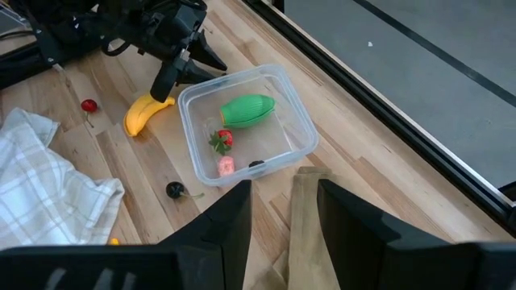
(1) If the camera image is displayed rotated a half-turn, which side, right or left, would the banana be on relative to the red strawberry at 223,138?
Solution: right
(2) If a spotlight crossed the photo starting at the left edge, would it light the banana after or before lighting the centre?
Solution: before
